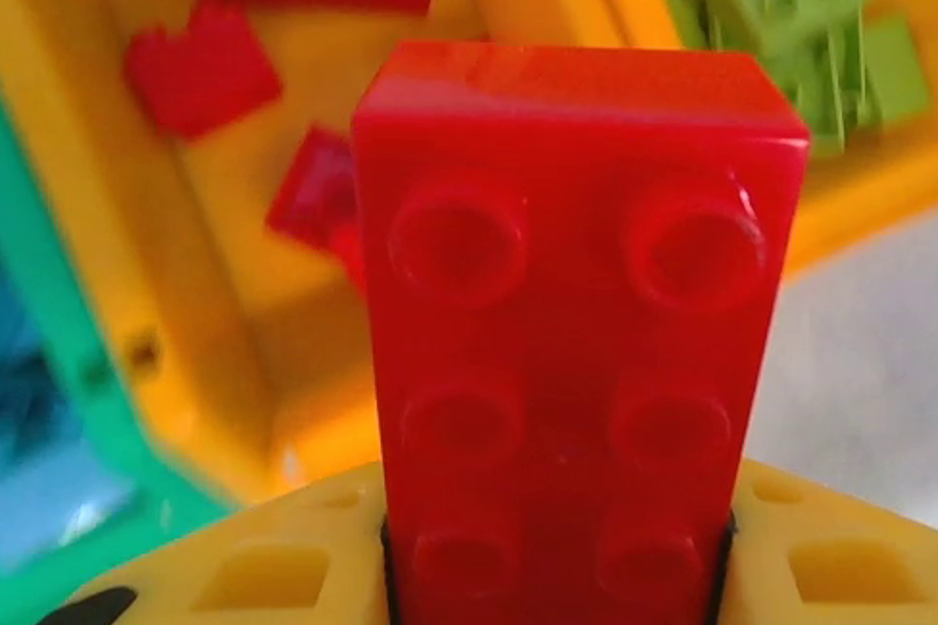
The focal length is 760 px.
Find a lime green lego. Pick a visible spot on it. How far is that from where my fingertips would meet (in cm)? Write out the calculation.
Where the fingertips would meet: pixel (552, 503), depth ≈ 9.3 cm
Lime green lego: pixel (896, 85), depth ≈ 23.4 cm
Ahead = object depth - fingertip depth = 23.4 - 9.3 = 14.1 cm
Right of the fingertips ≈ 10.9 cm
Down from the fingertips ≈ -7.6 cm
Distance = √(ahead² + right² + down²) = √(14.1² + 10.9² + (-7.6)²) = 19.4 cm
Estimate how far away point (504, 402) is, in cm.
6.2
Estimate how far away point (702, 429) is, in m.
0.064
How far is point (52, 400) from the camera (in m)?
0.178
